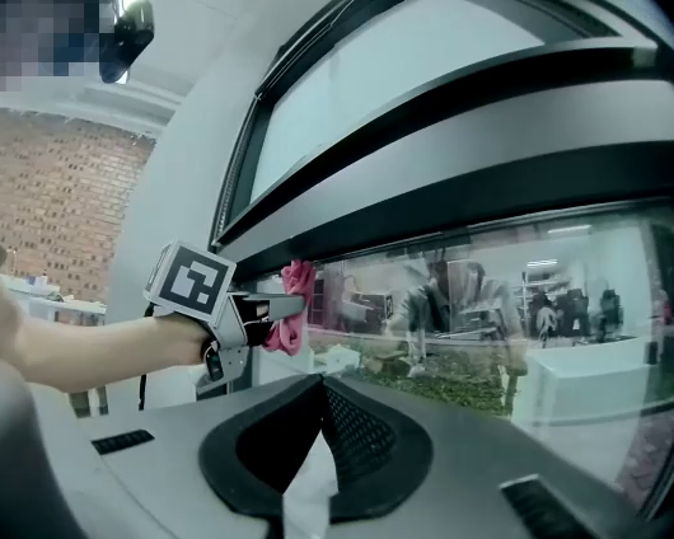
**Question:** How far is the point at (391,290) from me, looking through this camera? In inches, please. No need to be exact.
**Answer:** 10 in.

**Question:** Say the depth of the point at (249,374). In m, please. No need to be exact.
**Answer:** 0.53 m.

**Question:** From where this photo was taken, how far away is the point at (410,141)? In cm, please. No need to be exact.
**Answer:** 15 cm.

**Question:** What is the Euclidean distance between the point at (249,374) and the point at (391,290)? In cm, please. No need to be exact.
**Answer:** 54 cm.

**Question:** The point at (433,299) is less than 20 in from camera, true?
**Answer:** Yes.

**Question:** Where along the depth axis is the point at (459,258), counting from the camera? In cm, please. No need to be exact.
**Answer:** 21 cm.

